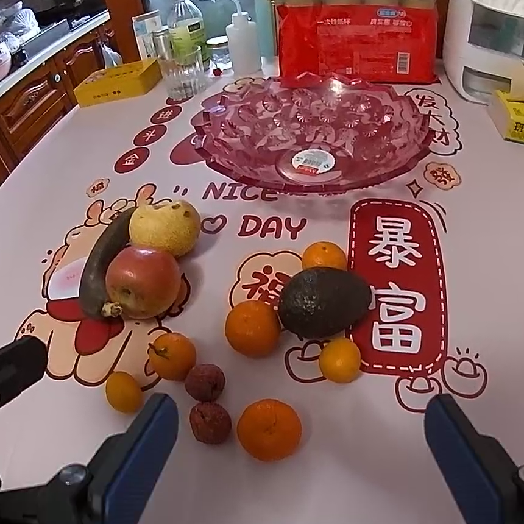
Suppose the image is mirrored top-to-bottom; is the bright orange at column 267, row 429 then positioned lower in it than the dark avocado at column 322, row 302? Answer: No
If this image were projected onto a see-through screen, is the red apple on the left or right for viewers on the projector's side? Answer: Left
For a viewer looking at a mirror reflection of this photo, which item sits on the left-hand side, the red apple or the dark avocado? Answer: The dark avocado
